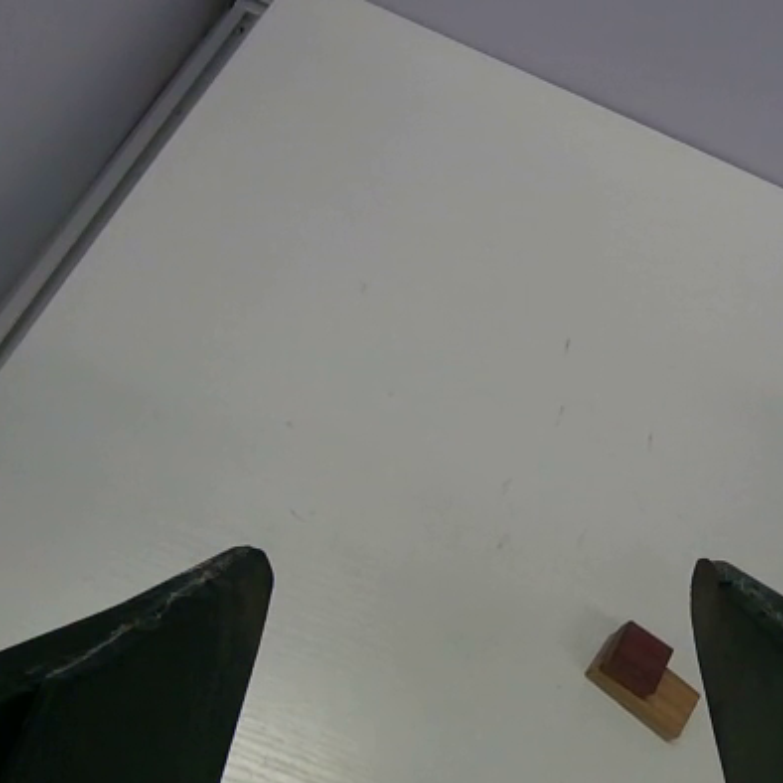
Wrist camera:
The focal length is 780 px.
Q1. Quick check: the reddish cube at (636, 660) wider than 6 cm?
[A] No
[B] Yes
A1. A

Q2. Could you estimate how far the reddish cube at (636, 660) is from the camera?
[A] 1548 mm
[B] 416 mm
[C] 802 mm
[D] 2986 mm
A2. B

